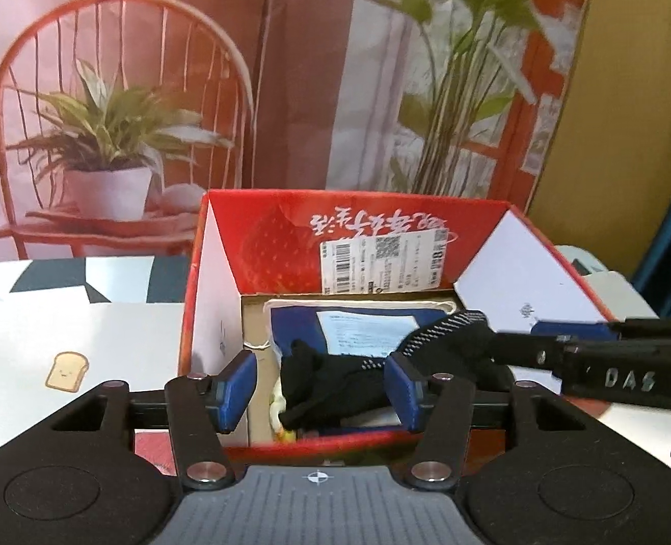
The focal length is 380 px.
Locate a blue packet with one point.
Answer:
(300, 328)

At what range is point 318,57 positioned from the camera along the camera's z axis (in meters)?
0.416

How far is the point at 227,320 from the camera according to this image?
0.274 meters

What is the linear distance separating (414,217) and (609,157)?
0.510 metres

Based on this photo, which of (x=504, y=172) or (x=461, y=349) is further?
(x=504, y=172)

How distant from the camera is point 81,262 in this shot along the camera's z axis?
386mm

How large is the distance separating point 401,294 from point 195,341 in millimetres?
251

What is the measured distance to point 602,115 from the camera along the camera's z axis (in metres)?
0.504

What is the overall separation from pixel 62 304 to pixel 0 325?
8.1cm

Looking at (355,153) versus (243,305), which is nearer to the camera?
(243,305)

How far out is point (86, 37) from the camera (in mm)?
320

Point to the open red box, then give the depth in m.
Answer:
(479,211), 0.349 m

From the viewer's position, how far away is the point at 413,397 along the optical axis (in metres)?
0.101

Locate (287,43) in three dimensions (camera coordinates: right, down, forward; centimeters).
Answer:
(-5.6, -27.6, 39.6)

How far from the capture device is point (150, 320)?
1.085ft

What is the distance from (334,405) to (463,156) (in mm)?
454

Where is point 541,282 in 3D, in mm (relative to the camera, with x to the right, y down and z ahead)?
(181, 10, 300)

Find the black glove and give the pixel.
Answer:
[331,391]

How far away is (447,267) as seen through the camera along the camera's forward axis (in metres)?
0.381

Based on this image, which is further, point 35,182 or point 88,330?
point 35,182
